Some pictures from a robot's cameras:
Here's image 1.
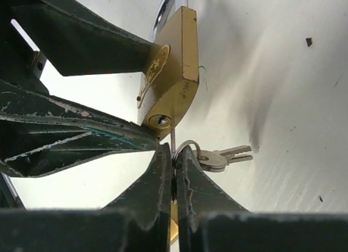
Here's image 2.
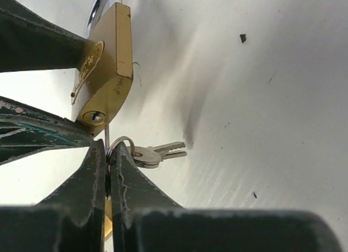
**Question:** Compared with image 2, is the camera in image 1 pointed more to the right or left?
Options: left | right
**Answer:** left

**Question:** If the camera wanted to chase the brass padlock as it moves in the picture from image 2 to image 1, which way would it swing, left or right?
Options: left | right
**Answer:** right

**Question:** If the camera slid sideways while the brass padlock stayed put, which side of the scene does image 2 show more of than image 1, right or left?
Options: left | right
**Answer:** right

